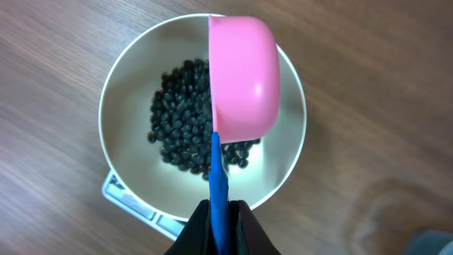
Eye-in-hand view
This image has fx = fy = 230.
1. What's the camera depth reading for the pink scoop at pixel (244, 67)?
About 127 mm from the camera.
2. How long is the pink scoop at pixel (244, 67) physically?
73 mm end to end.
3. How much jaw opening does the pink scoop at pixel (244, 67) require?
Around 39 mm across.
4. Please tell me the depth of the bowl at pixel (170, 190) as seen from the camera.
212 mm, roughly.
